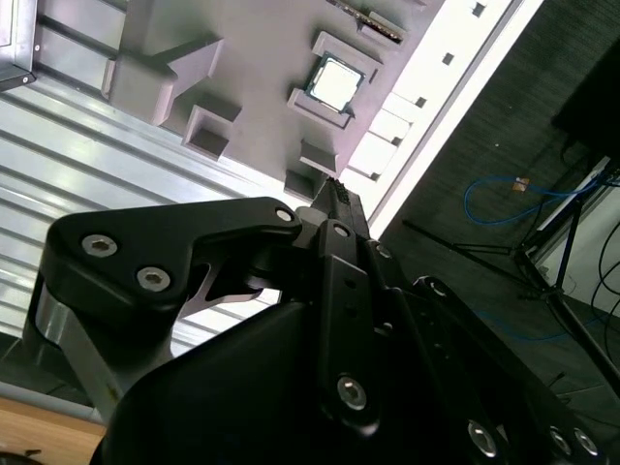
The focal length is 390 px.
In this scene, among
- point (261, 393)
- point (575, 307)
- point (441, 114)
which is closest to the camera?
point (261, 393)

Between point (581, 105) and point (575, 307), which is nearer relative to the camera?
point (581, 105)

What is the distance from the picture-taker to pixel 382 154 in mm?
363

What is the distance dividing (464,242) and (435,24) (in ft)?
4.076

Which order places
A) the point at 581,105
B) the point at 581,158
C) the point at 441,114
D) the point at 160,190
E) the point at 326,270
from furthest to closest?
the point at 581,158
the point at 581,105
the point at 160,190
the point at 441,114
the point at 326,270

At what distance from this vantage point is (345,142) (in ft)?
1.155

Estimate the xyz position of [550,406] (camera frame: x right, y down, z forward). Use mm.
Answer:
(59, 43, 92)

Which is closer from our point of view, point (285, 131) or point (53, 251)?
point (53, 251)

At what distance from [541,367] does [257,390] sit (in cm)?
211.2

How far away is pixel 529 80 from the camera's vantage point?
1113 mm

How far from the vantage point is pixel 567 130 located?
116.9 cm

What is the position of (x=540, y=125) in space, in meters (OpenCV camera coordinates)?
(0.719, -0.323, 1.182)

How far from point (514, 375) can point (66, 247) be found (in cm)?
10.8

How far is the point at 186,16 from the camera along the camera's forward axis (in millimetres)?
301

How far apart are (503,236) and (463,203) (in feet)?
0.720

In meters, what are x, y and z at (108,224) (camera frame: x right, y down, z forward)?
(-0.043, -0.001, 0.082)

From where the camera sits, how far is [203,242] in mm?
94

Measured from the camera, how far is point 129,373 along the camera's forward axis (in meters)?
0.070

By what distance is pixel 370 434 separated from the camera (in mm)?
63

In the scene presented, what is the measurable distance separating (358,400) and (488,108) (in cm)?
128.4

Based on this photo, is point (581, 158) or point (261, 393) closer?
point (261, 393)

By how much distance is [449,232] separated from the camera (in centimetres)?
141.1

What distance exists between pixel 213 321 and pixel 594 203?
121.7cm
